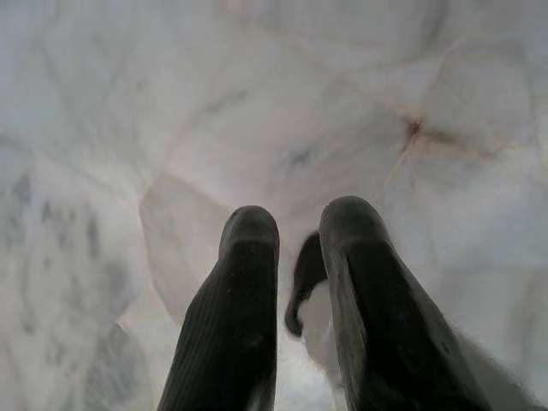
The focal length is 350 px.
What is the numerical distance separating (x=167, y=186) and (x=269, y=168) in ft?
0.650

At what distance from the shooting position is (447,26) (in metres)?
0.643

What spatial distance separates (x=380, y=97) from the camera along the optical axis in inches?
25.33

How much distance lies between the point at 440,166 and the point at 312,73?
0.966 ft

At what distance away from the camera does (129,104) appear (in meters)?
0.663

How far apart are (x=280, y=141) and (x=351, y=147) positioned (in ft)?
0.435

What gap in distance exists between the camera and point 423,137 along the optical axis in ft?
2.108

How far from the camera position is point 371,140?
25.35 inches

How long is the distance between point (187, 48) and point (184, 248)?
38.1cm

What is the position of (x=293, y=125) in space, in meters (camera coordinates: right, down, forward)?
(0.031, -0.145, 0.649)

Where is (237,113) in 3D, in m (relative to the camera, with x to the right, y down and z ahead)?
(-0.074, -0.168, 0.654)

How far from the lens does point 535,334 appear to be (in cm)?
64.7

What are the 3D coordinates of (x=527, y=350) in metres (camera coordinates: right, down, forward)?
(0.472, 0.280, 0.647)

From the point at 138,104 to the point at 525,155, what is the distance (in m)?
0.737

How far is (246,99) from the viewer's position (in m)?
0.653

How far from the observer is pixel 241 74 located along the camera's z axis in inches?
25.70

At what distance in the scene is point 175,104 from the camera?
659mm

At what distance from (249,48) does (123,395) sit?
0.718m
